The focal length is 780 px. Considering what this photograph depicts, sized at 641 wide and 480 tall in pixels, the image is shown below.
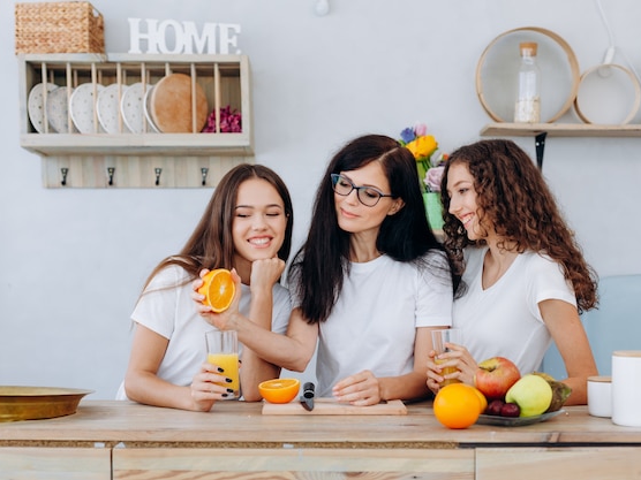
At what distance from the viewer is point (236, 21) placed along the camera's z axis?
3.13m

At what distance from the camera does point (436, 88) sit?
3.17m

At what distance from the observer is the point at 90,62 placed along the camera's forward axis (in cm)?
291

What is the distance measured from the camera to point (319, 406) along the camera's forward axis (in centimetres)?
154

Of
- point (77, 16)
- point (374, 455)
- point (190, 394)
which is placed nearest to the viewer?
point (374, 455)

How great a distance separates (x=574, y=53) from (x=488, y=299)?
164 centimetres

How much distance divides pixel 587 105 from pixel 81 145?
197cm

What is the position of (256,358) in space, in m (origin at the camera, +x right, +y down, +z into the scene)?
(-0.15, 0.28, 1.87)

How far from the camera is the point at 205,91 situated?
310 cm

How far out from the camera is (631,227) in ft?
10.5

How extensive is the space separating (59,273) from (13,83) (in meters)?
0.78

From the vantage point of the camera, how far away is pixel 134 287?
3170 mm

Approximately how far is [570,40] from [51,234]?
2236mm

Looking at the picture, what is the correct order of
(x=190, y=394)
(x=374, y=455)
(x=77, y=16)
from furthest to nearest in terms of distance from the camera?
1. (x=77, y=16)
2. (x=190, y=394)
3. (x=374, y=455)

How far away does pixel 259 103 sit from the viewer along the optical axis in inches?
124

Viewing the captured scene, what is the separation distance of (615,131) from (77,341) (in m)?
2.28

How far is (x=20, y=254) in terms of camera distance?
3.16 metres

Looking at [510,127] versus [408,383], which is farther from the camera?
[510,127]

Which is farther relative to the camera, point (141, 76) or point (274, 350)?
point (141, 76)

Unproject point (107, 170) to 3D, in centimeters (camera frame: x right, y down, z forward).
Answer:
(-85, -28, 313)

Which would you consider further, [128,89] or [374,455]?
[128,89]

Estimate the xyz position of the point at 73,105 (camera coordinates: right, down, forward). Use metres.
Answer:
(-0.92, -0.50, 2.92)

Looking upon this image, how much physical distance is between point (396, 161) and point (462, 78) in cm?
139
